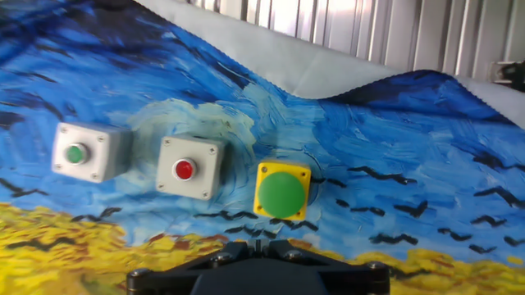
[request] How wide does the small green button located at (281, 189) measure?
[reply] 5.8 centimeters
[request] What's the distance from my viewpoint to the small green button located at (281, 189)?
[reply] 46.4 centimeters
